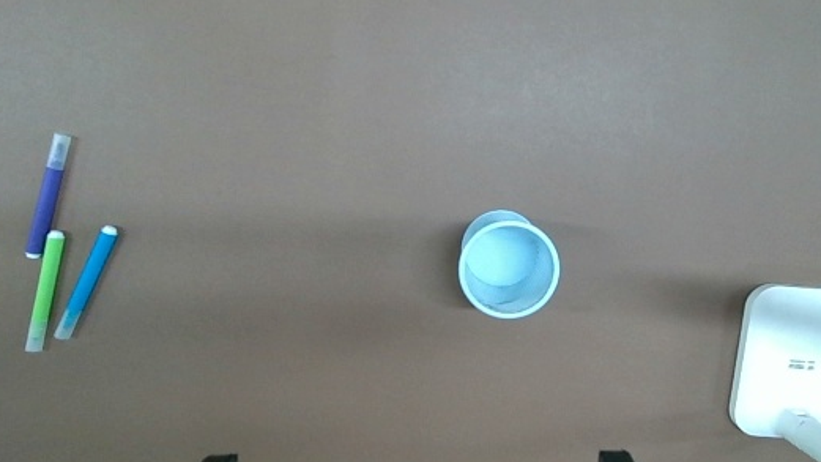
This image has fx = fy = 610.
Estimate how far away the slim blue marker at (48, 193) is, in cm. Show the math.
Physical size ≈ 12.9 cm
Opposite edges: (33, 257), (63, 134)
Size in pixels = √((63 - 33)² + (257 - 134)²) = 127 px
Distance = focal length · physical size / size in pixels = 610 · 12.9 / 127 = 62.0 cm
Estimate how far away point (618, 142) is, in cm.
62.4
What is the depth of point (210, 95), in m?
0.609
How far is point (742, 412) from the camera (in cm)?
65.4
